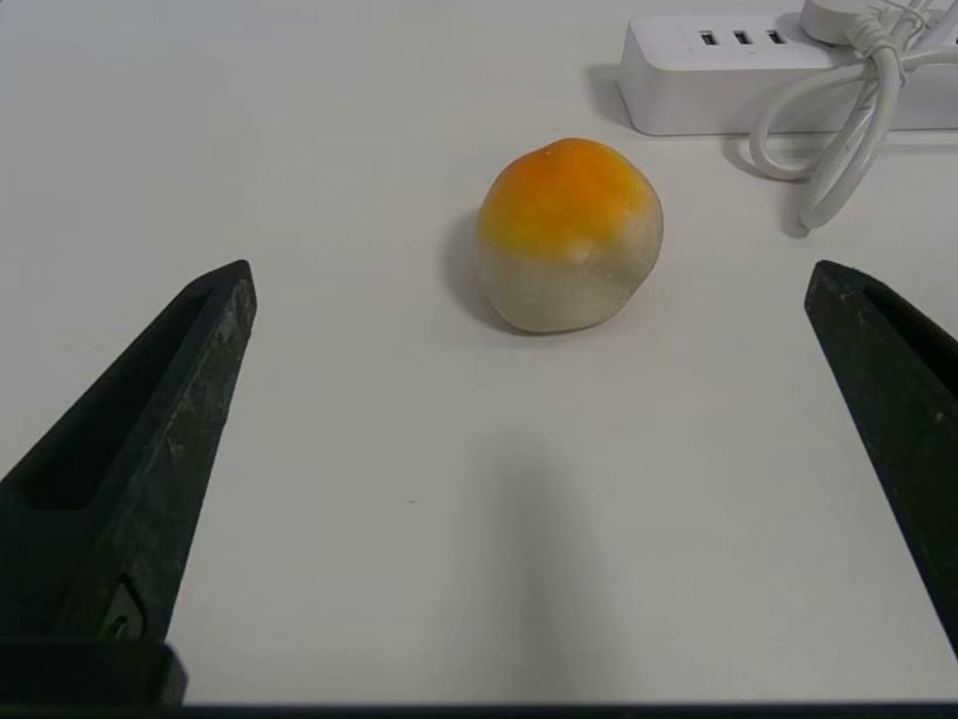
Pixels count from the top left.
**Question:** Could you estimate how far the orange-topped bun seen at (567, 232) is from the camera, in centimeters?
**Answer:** 21.3

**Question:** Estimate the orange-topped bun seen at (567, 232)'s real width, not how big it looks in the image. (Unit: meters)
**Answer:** 0.054

